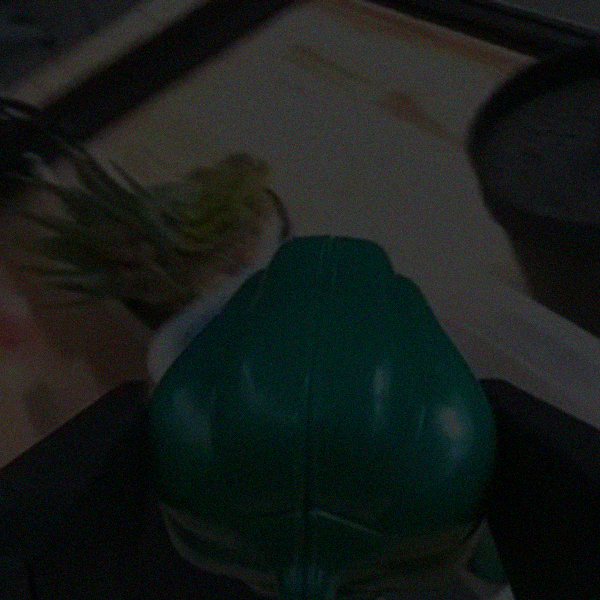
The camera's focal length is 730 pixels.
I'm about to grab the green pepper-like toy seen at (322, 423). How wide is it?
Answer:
1.8 inches.
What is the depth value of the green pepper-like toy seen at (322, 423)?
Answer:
3.2 inches.
